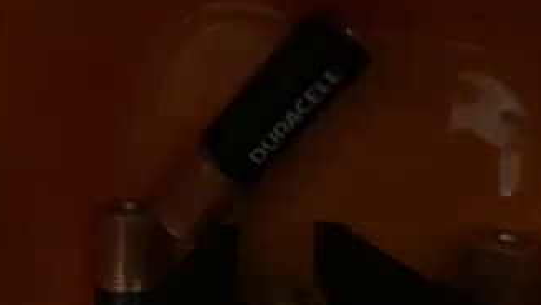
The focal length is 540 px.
The arm brings its fingertips to the orange bin at pixel (22,100) by translating the gripper 1.8 in to the left, 1.3 in up and 0.2 in back.
